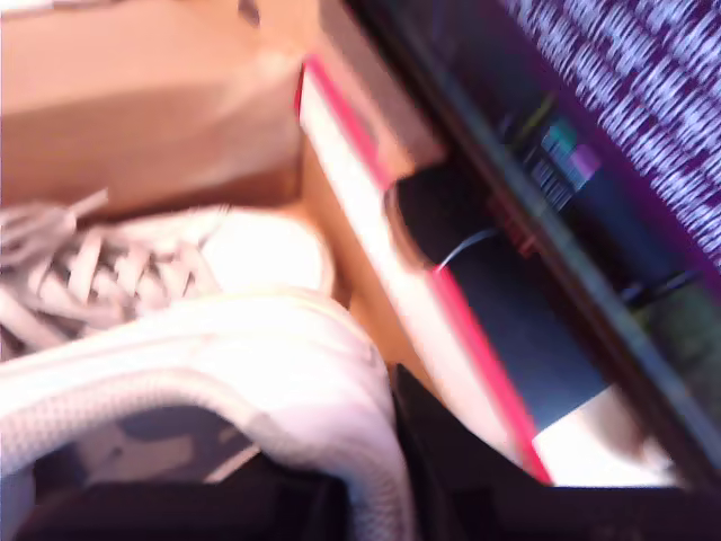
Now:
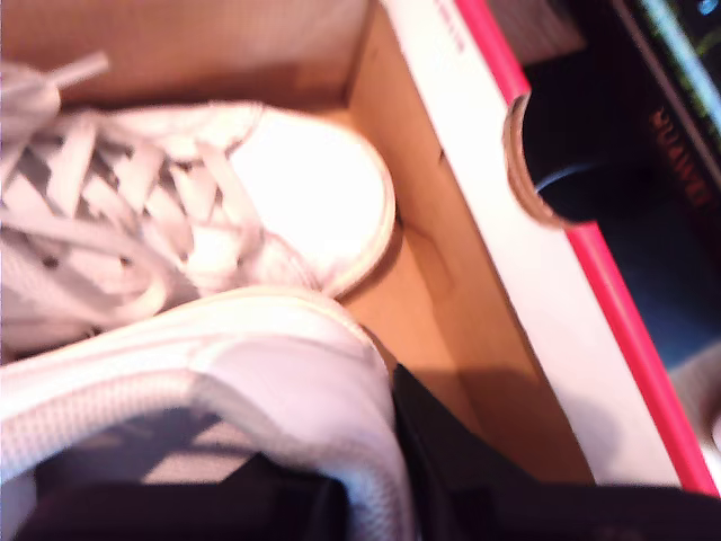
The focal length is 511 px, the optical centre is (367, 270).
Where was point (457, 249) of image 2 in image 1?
[379, 307]
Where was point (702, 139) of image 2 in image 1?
[519, 213]
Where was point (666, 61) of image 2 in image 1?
[489, 164]
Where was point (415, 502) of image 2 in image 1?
on the gripper
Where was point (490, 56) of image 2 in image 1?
[371, 172]
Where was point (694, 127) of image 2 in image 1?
[513, 206]
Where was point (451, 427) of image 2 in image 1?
on the gripper
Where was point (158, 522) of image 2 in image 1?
on the gripper
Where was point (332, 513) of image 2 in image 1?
on the gripper
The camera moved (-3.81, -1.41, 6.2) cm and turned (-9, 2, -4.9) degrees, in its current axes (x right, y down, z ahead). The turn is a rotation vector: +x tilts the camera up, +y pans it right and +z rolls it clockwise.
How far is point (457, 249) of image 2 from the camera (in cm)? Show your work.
In image 1: (379, 307)
Lens distortion: small
Corrected for the turn = (379, 307) rotated by (9, -2, 4.9) degrees = (361, 227)
Disparity in x = 361 - 457 = -96 px
Pixels from centre = 361 - 367 = -6 px
Depth = (focal length * move right - pixels from centre * move ahead) / disparity = (511 * (-3.81) - (-6) * 6.2) / (-96) = (-1946.91 - (-37.2)) / (-96) = -1909.71 / (-96) = 19.9 cm
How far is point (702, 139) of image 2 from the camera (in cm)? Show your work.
In image 1: (519, 213)
Lens distortion: small
Corrected for the turn = (519, 213) rotated by (9, -2, 4.9) degrees = (512, 144)
Disparity in x = 512 - 702 = -190 px
Pixels from centre = 512 - 367 = 145 px
Depth = (focal length * move right - pixels from centre * move ahead) / disparity = (511 * (-3.81) - 145 * 6.2) / (-190) = (-1946.91 - 899) / (-190) = -2845.91 / (-190) = 15.0 cm
